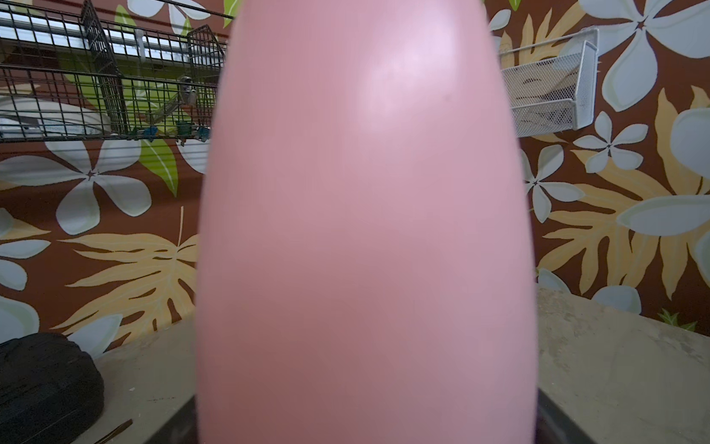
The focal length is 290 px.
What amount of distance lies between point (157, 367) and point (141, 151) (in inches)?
11.25

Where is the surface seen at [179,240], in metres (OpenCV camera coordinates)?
(-0.292, 0.028, 0.496)

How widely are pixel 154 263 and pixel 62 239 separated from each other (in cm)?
11.0

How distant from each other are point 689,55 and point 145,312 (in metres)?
0.899

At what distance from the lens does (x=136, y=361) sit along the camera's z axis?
1.330 ft

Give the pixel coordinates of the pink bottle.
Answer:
[366,224]

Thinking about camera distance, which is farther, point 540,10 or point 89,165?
point 540,10

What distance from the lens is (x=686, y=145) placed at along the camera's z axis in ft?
1.314

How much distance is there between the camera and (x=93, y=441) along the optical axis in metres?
0.306

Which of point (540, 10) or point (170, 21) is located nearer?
point (170, 21)

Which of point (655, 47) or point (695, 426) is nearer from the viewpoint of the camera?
point (695, 426)

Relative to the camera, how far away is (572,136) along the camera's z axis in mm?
500

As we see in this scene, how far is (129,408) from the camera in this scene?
13.38 inches

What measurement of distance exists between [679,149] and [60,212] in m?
0.886

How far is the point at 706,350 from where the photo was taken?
1.213 ft

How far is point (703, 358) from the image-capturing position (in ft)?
1.176

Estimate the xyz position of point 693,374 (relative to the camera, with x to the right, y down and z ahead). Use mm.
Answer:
(420, 177, 337)

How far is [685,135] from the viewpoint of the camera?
1.311 feet
